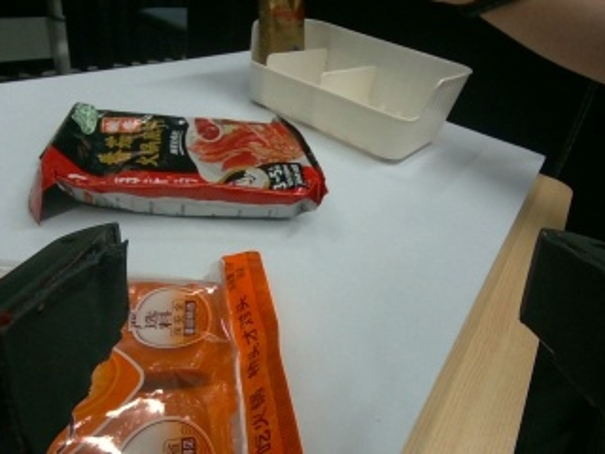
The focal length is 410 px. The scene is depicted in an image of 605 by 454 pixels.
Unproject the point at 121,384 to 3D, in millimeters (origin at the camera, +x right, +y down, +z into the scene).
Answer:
(-71, 62, 157)

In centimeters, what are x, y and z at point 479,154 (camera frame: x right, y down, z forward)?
(22.0, -9.1, 51.9)

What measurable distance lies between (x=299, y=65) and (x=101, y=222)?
1.144 feet

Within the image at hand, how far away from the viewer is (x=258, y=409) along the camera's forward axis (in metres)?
0.166

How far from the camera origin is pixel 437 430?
217 mm

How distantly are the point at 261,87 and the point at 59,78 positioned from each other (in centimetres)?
23.5

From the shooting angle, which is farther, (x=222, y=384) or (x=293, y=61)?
(x=293, y=61)

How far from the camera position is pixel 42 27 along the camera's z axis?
1582mm

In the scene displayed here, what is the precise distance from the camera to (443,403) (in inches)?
9.11

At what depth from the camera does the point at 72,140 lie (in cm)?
30.2

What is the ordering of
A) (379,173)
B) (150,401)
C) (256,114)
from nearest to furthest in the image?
(150,401) < (379,173) < (256,114)

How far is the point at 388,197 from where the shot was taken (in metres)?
0.378

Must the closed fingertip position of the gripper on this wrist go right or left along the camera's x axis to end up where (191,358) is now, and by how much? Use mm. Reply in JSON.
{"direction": "left", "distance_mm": 53}

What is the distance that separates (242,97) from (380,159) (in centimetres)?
20.2

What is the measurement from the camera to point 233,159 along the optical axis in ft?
1.052

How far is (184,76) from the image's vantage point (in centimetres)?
55.0

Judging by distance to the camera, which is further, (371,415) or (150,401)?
(371,415)

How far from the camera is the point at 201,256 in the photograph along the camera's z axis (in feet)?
0.864

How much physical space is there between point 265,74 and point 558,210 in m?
0.369

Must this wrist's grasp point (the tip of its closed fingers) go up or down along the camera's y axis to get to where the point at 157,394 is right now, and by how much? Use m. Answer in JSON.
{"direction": "down", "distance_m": 0.058}

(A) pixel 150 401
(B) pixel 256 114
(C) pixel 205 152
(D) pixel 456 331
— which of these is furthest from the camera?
(B) pixel 256 114

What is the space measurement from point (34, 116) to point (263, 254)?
276 millimetres

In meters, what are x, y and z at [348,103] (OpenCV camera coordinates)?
(0.047, -0.128, 0.426)

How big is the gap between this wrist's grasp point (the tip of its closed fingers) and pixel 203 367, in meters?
0.095

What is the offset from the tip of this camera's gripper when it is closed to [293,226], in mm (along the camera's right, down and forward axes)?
(-12, -8, 198)

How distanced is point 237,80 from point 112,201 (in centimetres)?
36.1

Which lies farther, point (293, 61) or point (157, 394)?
point (293, 61)
